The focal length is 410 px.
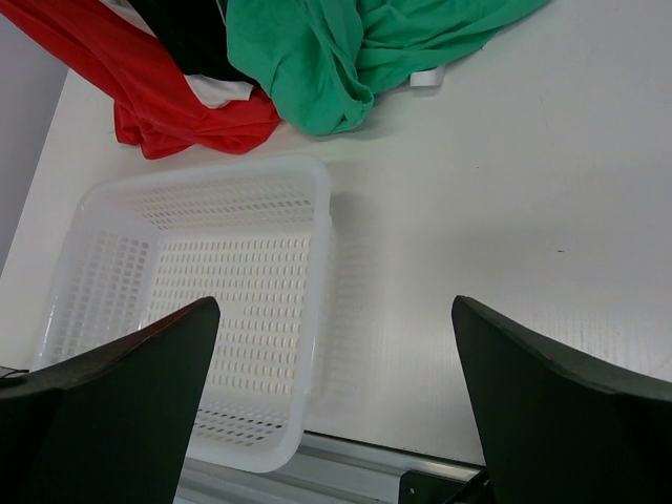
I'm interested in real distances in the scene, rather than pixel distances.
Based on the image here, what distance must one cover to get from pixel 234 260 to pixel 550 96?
38.2 cm

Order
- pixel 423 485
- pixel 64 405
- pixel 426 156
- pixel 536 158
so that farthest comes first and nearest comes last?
pixel 426 156 → pixel 536 158 → pixel 423 485 → pixel 64 405

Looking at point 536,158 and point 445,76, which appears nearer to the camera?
point 536,158

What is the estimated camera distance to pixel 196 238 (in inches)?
20.99

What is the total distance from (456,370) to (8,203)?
885 mm

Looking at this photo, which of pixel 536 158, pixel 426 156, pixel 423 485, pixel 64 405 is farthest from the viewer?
pixel 426 156

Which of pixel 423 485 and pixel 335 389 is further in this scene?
pixel 335 389

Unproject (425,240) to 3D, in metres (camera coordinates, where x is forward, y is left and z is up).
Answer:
(0.405, -0.088, 0.016)

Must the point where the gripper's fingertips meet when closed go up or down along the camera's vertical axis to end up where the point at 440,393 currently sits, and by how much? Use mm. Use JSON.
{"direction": "down", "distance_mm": 102}

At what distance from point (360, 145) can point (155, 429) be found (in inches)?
16.27

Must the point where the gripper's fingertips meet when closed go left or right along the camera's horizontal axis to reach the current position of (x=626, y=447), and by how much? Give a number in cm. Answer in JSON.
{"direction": "right", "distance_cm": 4.5}

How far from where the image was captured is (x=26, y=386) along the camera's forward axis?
0.07 m

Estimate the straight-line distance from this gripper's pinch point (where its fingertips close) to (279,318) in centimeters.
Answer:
30.8

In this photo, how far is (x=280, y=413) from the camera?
1.321 ft

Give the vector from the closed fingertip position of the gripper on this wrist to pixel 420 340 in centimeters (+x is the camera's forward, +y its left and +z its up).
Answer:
(23.1, -7.9, -6.0)

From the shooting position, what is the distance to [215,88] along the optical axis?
504mm

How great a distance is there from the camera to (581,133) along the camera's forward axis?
370 mm

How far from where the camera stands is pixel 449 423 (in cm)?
35.0

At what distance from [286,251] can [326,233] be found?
14.1cm

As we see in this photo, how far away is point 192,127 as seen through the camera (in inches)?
21.48

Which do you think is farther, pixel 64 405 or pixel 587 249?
pixel 587 249

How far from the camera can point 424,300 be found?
0.39 meters

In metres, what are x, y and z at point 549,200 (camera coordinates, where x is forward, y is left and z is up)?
(0.366, -0.191, 0.052)

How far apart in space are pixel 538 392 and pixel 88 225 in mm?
537

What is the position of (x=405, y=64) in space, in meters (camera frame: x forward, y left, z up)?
(0.431, -0.073, 0.204)

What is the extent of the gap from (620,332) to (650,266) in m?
0.06

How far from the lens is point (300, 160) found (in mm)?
367
